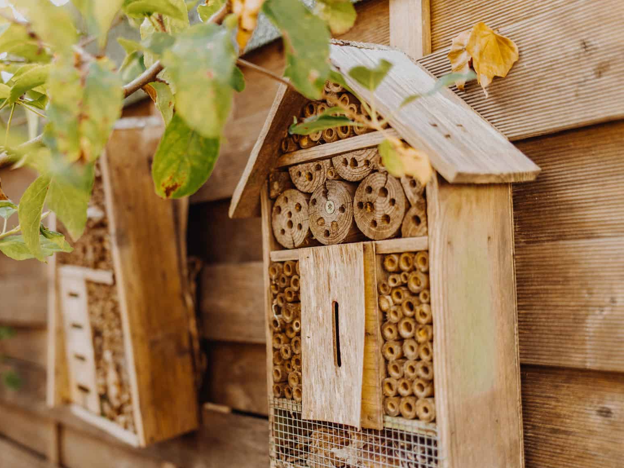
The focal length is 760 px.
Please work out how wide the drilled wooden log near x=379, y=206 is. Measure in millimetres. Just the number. 44
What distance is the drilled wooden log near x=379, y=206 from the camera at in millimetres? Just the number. 495
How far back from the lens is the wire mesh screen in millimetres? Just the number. 507
